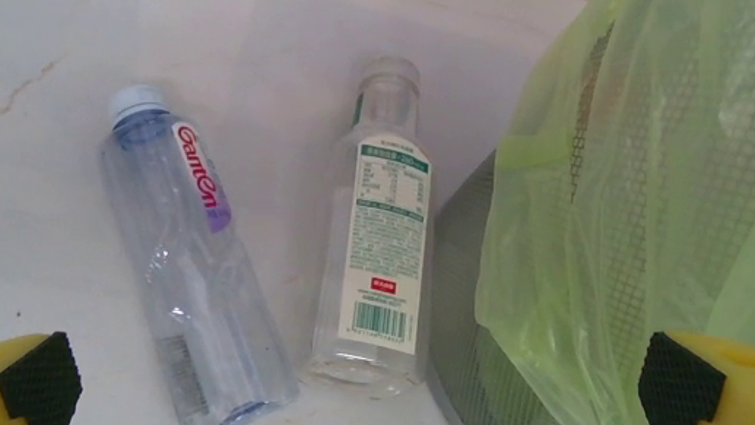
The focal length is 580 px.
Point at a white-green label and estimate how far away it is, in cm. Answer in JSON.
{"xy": [384, 257], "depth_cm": 28.0}
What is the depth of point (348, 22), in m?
0.439
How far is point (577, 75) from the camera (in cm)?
21.9
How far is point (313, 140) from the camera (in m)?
0.377
